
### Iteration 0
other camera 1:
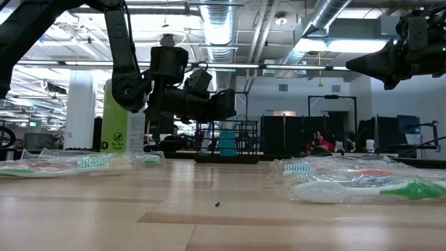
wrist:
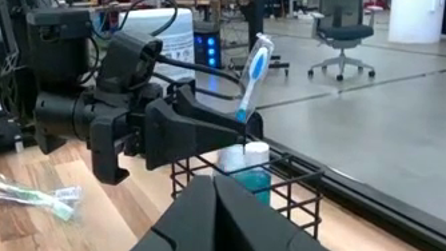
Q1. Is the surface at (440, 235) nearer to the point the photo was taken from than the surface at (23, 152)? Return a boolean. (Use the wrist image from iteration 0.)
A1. true


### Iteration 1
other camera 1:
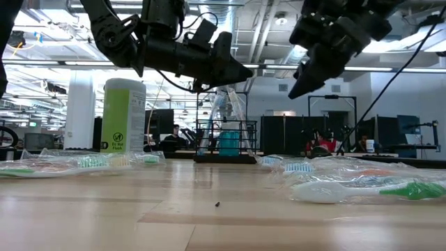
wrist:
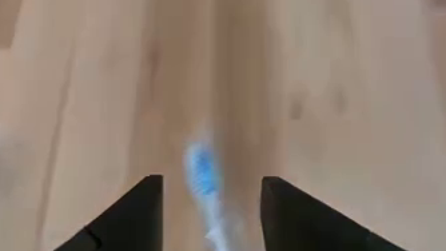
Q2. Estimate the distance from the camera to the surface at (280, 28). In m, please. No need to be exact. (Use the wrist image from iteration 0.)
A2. I'd say 5.97 m.

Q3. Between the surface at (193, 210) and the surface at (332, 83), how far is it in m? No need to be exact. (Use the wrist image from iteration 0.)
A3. approx 4.43 m

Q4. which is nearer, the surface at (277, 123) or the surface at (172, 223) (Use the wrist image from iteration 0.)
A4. The nearer one is the surface at (172, 223).

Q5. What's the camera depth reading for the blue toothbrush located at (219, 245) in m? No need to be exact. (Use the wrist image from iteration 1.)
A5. The depth is 0.22 m.

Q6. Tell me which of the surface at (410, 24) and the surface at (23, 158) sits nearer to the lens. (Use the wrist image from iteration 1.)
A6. The surface at (23, 158) is the nearer one.

